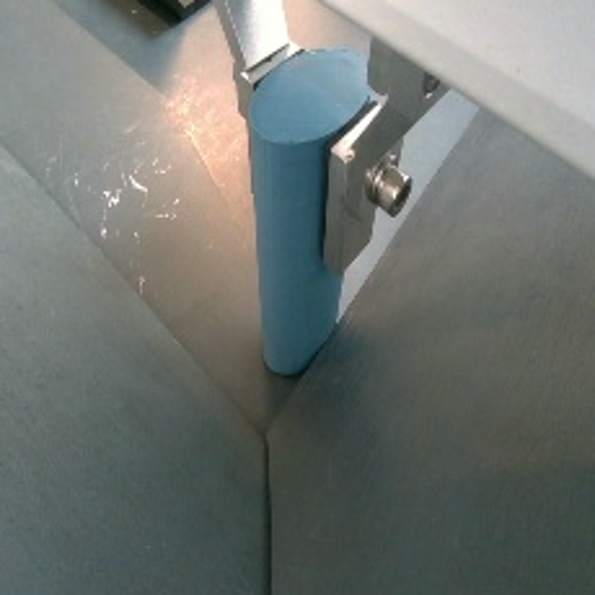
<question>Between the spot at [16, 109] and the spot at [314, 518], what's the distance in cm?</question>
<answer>Roughly 26 cm.</answer>
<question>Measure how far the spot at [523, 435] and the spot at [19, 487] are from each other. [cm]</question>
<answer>That's roughly 12 cm.</answer>
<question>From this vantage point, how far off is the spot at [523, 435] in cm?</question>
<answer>I'd say 10 cm.</answer>
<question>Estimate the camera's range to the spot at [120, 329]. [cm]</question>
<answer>Roughly 16 cm from the viewpoint.</answer>
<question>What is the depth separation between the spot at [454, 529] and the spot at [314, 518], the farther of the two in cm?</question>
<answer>Something like 3 cm.</answer>
